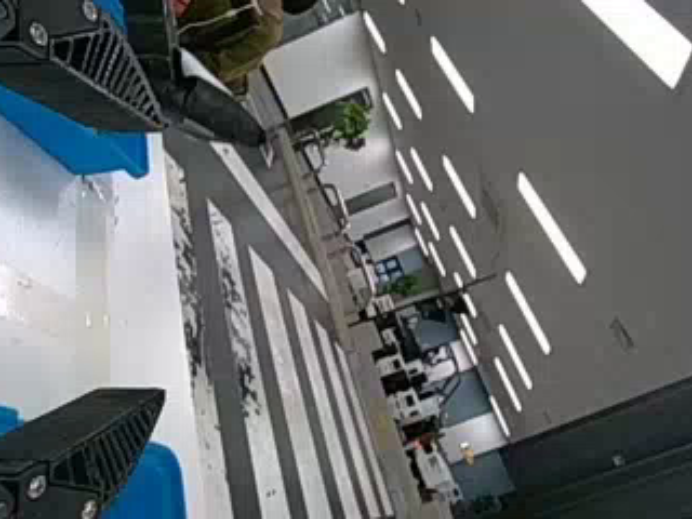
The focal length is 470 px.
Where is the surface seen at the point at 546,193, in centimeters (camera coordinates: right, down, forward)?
(189.5, -62.8, 449.7)

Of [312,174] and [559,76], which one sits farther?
[312,174]

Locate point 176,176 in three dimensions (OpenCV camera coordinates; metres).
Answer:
(-1.098, -0.539, 2.997)

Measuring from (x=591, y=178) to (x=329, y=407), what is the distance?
3070mm

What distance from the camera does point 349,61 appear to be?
8.003 metres

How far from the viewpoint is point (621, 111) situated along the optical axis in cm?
293.2

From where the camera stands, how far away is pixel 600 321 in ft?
14.517

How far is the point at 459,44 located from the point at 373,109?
3.475 m

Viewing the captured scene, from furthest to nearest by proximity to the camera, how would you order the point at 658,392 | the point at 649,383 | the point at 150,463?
the point at 649,383, the point at 658,392, the point at 150,463

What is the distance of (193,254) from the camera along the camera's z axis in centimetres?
278.8

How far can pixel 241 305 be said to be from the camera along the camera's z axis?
3.266 m

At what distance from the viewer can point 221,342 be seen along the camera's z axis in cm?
270.7

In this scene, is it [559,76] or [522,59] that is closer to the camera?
[559,76]

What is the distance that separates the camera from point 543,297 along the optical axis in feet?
18.781

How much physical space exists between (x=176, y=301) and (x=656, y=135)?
2.965 meters

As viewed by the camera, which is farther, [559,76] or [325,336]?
[325,336]

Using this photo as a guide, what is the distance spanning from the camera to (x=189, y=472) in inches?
20.71

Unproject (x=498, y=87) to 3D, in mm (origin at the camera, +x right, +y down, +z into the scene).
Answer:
(1485, -1683, 4606)

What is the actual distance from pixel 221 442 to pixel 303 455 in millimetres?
1216

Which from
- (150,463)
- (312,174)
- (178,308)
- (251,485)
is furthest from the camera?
(312,174)

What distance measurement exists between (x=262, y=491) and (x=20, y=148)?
246.1 centimetres

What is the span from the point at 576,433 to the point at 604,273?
2906 mm

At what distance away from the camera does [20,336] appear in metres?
0.372
